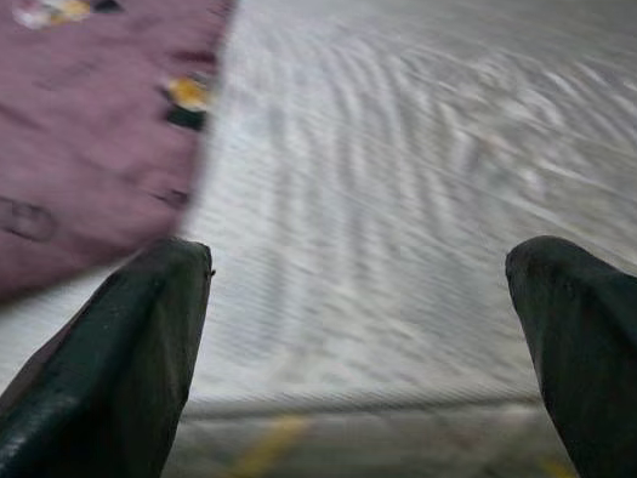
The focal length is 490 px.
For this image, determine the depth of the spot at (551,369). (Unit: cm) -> About 8.8 cm.
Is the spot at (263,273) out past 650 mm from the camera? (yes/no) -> No.
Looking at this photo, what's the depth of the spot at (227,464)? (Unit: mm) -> Somewhere near 297 mm.
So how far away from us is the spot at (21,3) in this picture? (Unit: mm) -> Roughly 731 mm from the viewpoint.
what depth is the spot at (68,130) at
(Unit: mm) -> 468 mm from the camera.
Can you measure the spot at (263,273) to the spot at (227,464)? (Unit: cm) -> Estimated: 13.7 cm.
